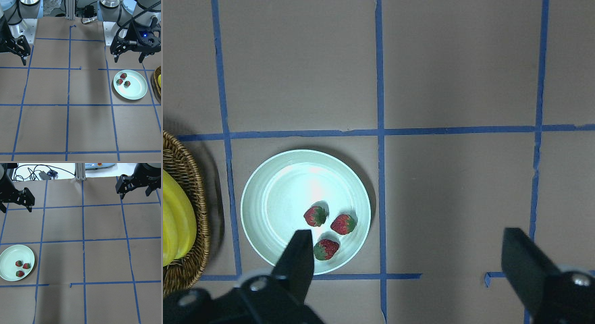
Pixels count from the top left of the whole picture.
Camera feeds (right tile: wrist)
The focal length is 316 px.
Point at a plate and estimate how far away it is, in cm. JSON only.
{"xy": [285, 191], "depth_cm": 48.8}
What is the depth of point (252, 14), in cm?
45.3
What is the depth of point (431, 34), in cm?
45.4
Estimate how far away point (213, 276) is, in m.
0.519
